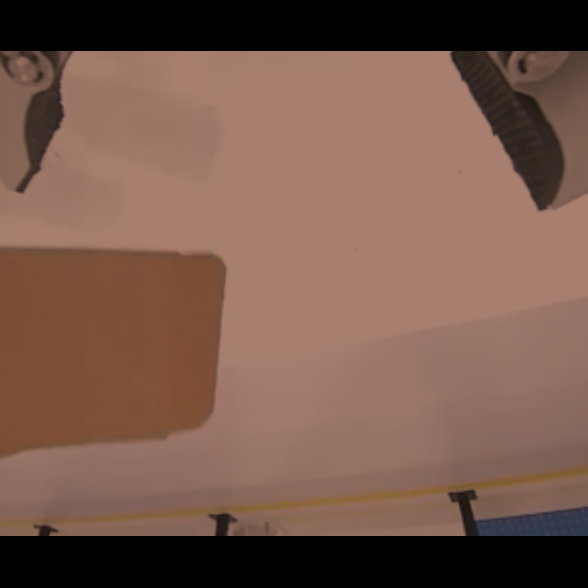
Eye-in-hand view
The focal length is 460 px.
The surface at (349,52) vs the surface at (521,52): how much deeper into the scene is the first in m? 0.20 m
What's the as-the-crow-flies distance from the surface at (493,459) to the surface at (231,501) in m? 1.46 m
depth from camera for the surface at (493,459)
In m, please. 2.39 m
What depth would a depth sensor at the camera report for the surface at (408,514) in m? 2.72 m
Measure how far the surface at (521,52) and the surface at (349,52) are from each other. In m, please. 0.23 m
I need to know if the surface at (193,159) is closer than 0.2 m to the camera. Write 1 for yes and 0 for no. 0
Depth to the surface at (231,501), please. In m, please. 2.89 m
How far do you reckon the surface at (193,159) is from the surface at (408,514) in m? 2.78 m
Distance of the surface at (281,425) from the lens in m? 2.18 m
